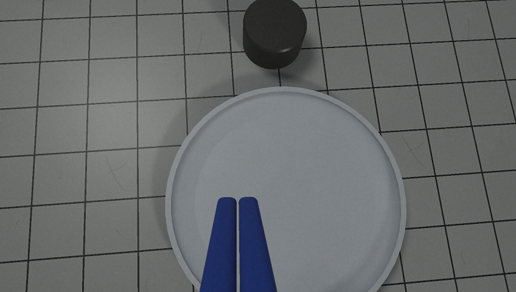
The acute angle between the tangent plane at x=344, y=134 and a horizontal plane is 16 degrees.
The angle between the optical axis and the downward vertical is 14 degrees.
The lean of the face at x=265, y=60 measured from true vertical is 0 degrees.
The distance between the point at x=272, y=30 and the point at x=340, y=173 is 10.8 centimeters.
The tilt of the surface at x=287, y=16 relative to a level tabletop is 0 degrees.
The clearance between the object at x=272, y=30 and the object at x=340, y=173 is 1.8 centimeters.
